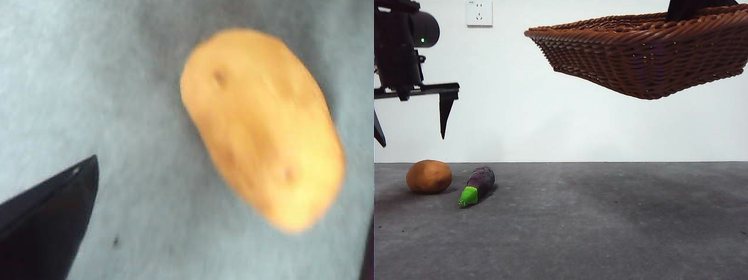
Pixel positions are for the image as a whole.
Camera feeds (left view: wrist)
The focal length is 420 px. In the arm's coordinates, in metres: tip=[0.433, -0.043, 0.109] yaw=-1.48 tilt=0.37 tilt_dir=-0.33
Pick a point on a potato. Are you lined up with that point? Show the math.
Potato: pixel (261, 126)
Going straight down, the gripper lands at: (221, 144)
Offset right in the image ~ 0.016 m
Offset up in the image ~ 0.009 m
Image right, in the arm's axes = (cos(yaw), sin(yaw)) = (cos(-1.48), sin(-1.48)) = (0.091, -0.996)
Image up, in the arm's axes = (-sin(yaw), cos(yaw)) = (0.996, 0.091)
Move = offset right * image right + offset up * image up = 0.016 * (0.091, -0.996) + 0.009 * (0.996, 0.091) = (0.010, -0.015) m
New position = tip + move = (0.433, -0.043) + (0.010, -0.015) = (0.443, -0.058) m
Distance to move = sqrt(0.010**2 + (-0.015)**2) = 0.018 m
Lined up (within 0.02 m)? 0.018 < 0.02, so yes
